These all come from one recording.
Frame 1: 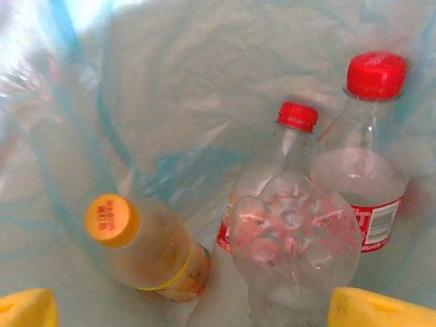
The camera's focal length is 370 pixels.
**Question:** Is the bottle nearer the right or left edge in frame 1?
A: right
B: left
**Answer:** B

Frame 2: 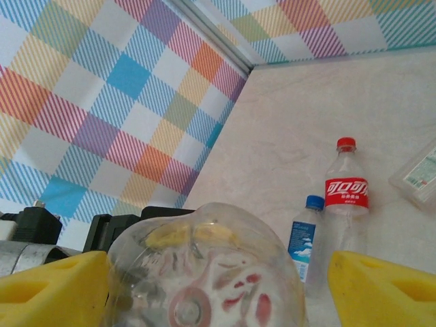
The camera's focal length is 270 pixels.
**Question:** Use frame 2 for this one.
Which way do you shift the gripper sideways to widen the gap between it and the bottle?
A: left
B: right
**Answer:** A

